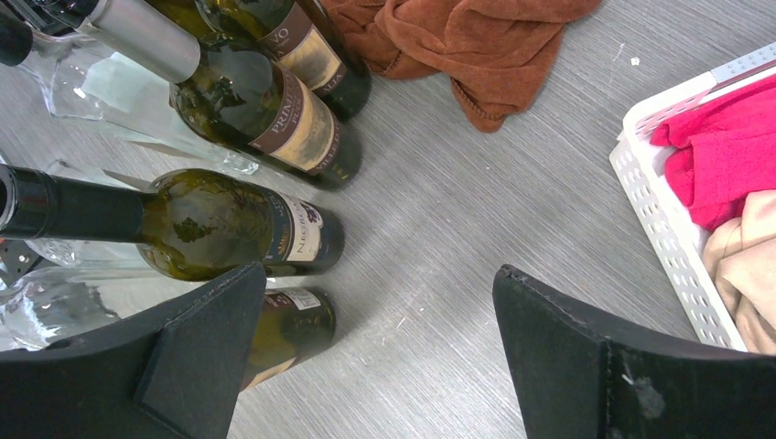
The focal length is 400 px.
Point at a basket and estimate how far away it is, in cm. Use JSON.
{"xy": [677, 237], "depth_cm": 27.4}
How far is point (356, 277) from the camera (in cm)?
41.3
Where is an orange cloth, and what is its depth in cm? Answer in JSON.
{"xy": [480, 40], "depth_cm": 36.4}
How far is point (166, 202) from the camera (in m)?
0.217
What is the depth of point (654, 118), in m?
0.294
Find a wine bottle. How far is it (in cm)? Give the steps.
Pixel: (243, 102)
Opposite edges: (180, 113), (238, 39)
Size in pixels = √((238 - 180)² + (113 - 39)²) = 94 px
Physical size ≈ 6.0 cm
Distance = focal length · physical size / size in pixels = 400 · 6.0 / 94 = 25.5 cm
